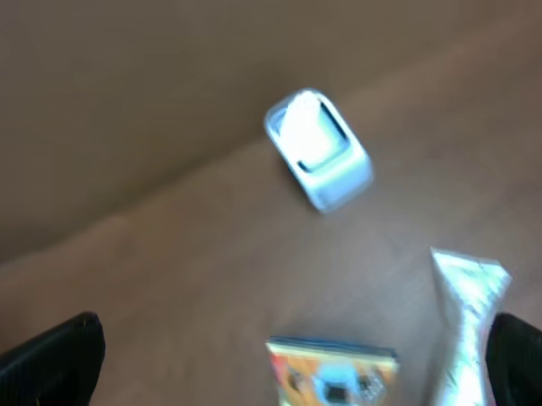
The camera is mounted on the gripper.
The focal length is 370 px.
whats closer to the camera the spot at x=117, y=335 or the spot at x=386, y=61 The spot at x=117, y=335
whats closer to the camera the spot at x=248, y=368 or the spot at x=90, y=169 The spot at x=248, y=368
whats closer to the camera the spot at x=184, y=21 or the spot at x=382, y=96 The spot at x=184, y=21
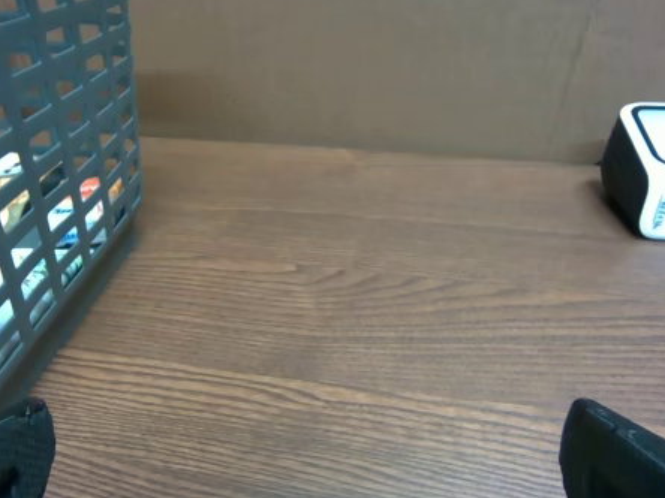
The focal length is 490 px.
whats closer to the camera the spot at x=475, y=419 or the spot at x=486, y=251 The spot at x=475, y=419
whats closer to the camera the spot at x=664, y=56 or the spot at x=321, y=461 The spot at x=321, y=461
whats closer to the camera the spot at x=229, y=429 or the spot at x=201, y=205 The spot at x=229, y=429
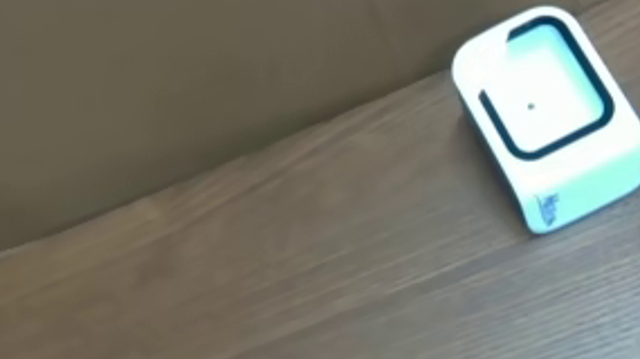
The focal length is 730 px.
whats closer to the camera the spot at x=409, y=97 or the spot at x=490, y=247 The spot at x=490, y=247
whats closer to the camera the spot at x=396, y=328 or the spot at x=41, y=277 The spot at x=396, y=328
